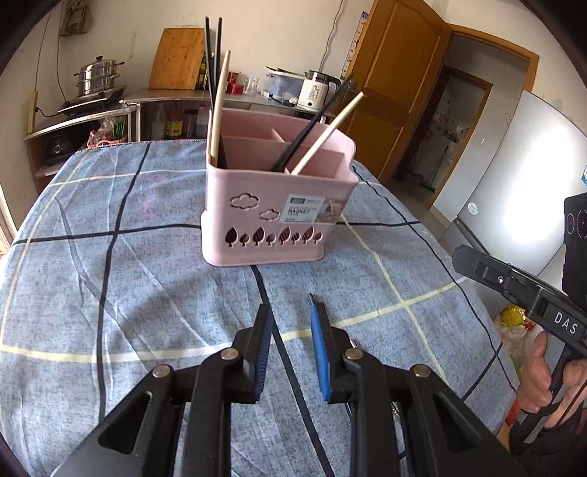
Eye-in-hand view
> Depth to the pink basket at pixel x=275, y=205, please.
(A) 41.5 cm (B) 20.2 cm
(B) 20.2 cm
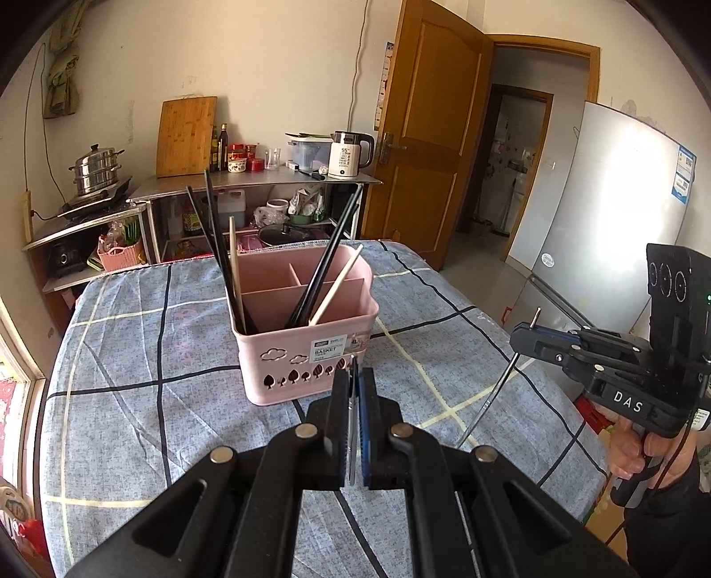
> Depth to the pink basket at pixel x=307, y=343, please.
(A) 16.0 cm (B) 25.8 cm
(B) 25.8 cm
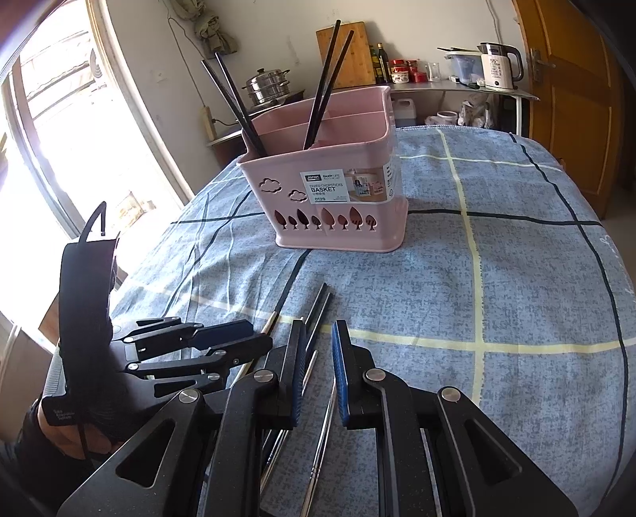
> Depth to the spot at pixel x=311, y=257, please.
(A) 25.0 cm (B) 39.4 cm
(A) 25.0 cm
